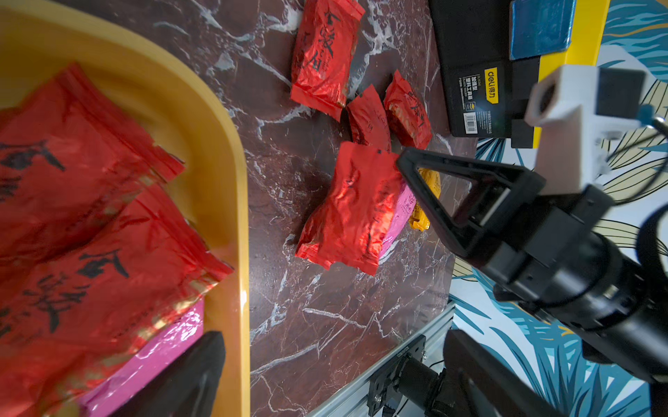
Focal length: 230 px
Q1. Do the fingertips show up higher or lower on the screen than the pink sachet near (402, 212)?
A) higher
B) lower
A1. B) lower

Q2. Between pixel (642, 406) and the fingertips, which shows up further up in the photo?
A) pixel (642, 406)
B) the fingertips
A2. B) the fingertips

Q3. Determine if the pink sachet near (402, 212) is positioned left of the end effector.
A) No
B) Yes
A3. A) No

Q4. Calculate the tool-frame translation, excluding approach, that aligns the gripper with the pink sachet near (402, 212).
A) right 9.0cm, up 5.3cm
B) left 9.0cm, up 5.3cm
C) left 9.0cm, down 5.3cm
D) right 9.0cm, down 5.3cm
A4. D) right 9.0cm, down 5.3cm

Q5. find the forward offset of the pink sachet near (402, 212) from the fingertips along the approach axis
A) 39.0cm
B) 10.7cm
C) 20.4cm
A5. C) 20.4cm

